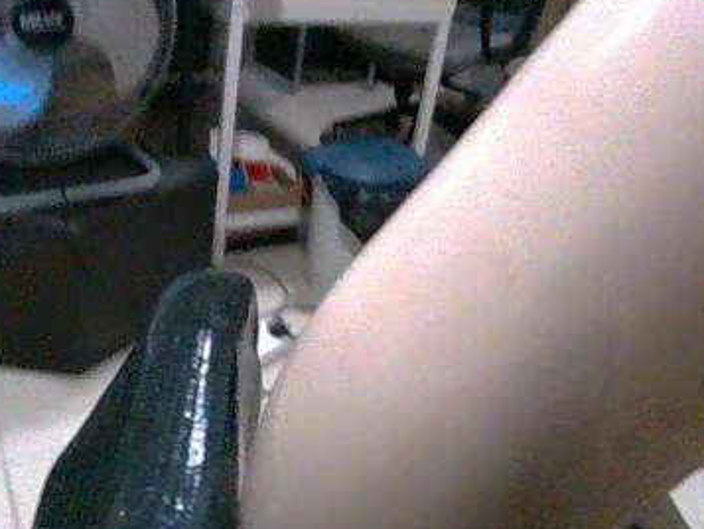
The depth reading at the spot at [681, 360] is 6.5 cm.
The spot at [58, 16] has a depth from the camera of 104.9 cm.
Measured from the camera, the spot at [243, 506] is 6.3 cm away.
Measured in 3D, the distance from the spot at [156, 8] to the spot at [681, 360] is 117.6 cm.
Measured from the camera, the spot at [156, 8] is 113.4 cm away.
